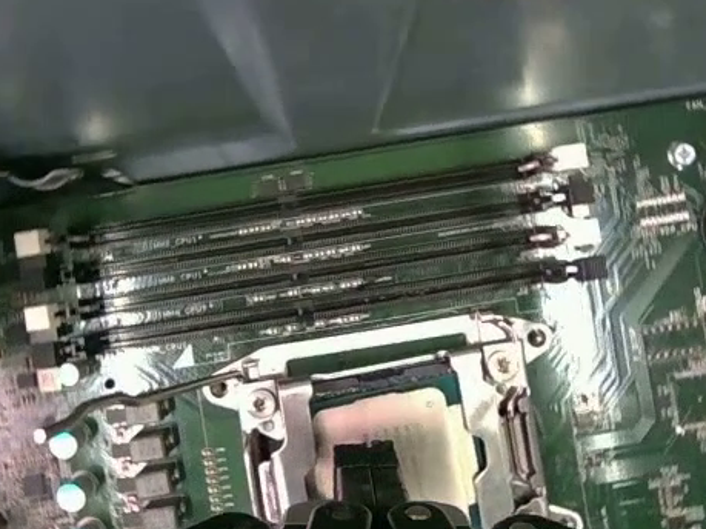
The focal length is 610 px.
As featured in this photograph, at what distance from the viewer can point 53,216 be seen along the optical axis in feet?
0.579

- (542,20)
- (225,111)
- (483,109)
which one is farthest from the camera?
(483,109)

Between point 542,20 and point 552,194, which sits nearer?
point 542,20

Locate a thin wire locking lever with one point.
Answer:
[156,395]

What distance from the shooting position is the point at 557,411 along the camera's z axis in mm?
183

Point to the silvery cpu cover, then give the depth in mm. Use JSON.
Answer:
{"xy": [508, 388], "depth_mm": 178}

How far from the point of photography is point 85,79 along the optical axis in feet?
0.306

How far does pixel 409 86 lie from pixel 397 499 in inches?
3.34

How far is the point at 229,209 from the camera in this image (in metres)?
0.177

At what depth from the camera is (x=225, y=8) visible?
75 millimetres

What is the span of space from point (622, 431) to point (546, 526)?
0.278ft

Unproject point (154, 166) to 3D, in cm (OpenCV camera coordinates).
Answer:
(-5.7, -2.8, 17.1)

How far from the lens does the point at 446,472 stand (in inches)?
6.90

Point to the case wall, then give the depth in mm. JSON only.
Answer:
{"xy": [302, 28], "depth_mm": 85}

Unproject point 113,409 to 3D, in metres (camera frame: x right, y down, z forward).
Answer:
(-0.070, 0.043, 0.178)

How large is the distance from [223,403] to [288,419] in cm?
2.1

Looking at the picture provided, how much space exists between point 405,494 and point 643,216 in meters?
0.111

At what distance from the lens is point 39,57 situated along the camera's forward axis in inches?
3.25

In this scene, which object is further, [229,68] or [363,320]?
[363,320]

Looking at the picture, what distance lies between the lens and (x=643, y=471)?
185mm
